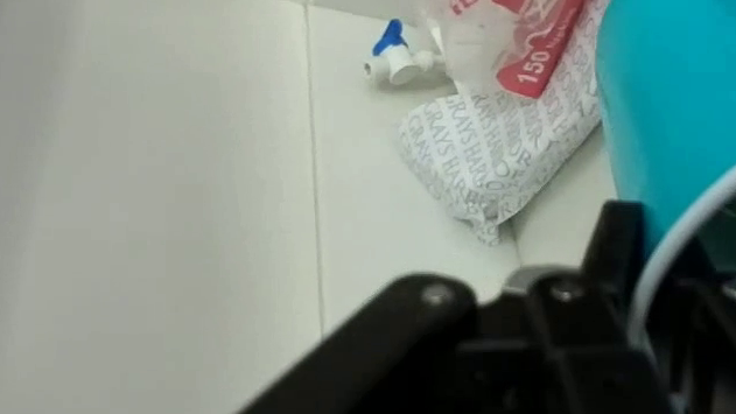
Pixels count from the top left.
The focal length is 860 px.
Q: Is the surface at [572, 404] nearer to the camera than the surface at [284, 222], or the other way round? Return JSON.
A: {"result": "surface at [572, 404]"}
Q: Give the depth of the surface at [327, 240] relative to the camera. Measure in millimetres. A rough figure will do. Return JSON.
A: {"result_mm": 683}
Q: how about the surface at [158, 68], is it farther than 1000 millimeters from the camera
Return JSON.
A: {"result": false}
Q: Is the surface at [714, 77] located more distant from the camera compared to the surface at [132, 264]? Return JSON.
A: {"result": false}
Q: does the camera sit more than 900 millimeters from the surface at [162, 355]
Return JSON.
A: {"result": false}
